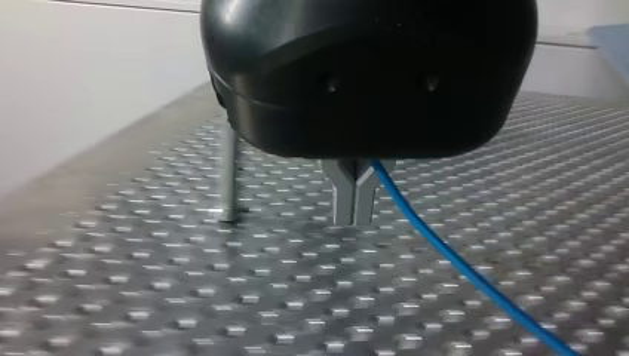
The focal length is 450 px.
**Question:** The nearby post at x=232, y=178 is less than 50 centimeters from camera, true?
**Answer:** yes

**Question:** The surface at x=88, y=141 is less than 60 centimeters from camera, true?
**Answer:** no

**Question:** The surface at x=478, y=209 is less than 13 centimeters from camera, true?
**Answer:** no

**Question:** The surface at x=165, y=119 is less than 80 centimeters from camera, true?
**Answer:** yes

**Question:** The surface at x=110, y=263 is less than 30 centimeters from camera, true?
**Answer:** yes

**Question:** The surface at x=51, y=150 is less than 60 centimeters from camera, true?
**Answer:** no

